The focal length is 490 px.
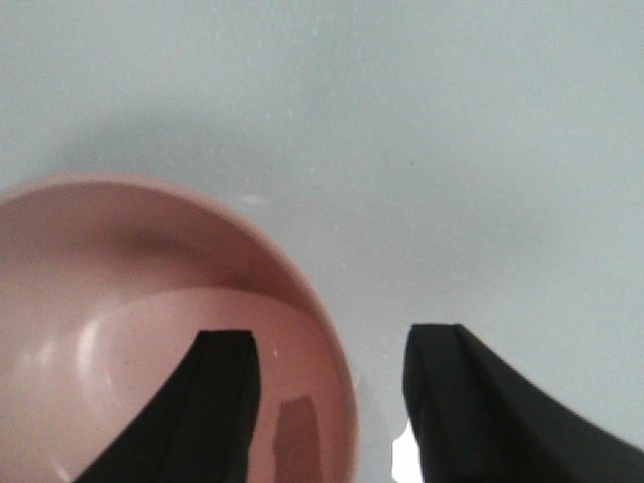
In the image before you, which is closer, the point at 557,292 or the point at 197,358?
the point at 197,358

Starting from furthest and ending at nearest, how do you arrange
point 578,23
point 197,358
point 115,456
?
point 578,23 > point 197,358 > point 115,456

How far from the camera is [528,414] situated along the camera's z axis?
0.075 metres

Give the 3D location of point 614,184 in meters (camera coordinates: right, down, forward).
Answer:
(0.104, -0.016, 0.175)

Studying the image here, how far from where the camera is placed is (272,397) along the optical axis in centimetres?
17.0

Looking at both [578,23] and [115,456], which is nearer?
[115,456]

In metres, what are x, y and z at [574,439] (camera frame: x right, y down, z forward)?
(0.035, 0.029, 0.069)

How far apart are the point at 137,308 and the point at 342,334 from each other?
75mm

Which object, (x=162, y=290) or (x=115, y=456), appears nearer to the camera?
(x=115, y=456)

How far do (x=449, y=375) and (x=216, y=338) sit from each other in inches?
1.88

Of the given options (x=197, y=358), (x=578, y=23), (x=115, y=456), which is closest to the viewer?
(x=115, y=456)

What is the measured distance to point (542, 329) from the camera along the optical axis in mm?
179

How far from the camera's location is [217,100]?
7.34 inches

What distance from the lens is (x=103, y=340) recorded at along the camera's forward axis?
0.180 m

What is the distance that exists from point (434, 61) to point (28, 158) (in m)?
0.159

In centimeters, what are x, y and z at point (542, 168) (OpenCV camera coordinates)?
(8.0, -2.2, 17.7)

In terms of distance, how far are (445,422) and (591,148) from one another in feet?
0.443

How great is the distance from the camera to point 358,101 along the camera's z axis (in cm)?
18.3

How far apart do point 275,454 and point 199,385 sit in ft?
0.290

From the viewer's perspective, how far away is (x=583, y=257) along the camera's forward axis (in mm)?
177

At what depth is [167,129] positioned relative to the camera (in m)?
0.188

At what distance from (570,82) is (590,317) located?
83 mm

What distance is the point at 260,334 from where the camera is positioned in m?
0.174
